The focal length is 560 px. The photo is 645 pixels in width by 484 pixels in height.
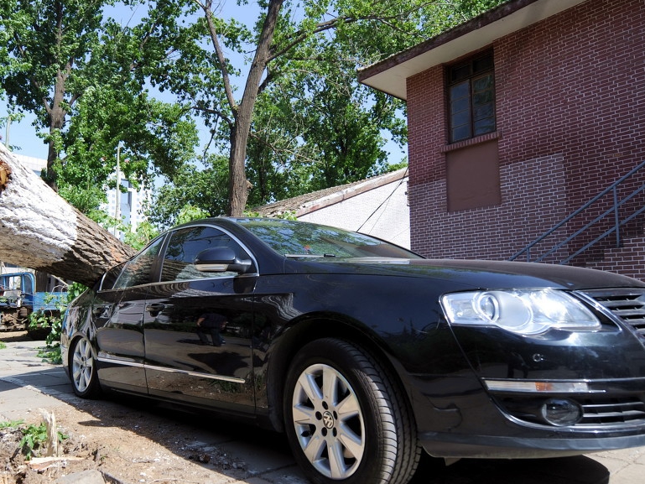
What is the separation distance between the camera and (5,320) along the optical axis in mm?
13680

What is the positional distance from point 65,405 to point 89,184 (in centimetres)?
1489

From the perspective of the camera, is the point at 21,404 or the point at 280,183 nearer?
the point at 21,404

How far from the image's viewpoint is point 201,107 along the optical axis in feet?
60.3

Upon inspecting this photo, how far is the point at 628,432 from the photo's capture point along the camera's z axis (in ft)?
7.71

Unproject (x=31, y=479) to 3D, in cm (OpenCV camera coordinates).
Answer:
(-153, 125, 273)

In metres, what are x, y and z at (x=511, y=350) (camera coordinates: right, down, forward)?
(0.73, 0.43, 2.33)

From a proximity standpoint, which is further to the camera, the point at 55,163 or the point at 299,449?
the point at 55,163

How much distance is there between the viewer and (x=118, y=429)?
12.5ft

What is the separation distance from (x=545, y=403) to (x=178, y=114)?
1982cm

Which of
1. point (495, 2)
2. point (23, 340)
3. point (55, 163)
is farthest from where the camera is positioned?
point (495, 2)

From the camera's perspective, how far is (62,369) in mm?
7012

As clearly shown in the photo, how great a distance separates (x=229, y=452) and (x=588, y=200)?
858 centimetres

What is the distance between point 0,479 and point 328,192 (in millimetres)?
18430

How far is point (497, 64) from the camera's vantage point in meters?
11.6

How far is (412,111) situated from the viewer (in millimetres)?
13200

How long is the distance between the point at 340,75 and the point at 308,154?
11.4 m

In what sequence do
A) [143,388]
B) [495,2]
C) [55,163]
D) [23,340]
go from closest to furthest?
[143,388], [23,340], [55,163], [495,2]

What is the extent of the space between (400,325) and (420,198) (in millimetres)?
10535

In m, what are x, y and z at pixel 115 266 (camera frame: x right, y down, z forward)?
(-2.13, 0.25, 5.51)

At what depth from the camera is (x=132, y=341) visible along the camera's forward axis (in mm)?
4058

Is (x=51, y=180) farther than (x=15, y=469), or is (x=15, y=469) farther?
(x=51, y=180)

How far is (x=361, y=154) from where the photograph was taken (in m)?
30.7
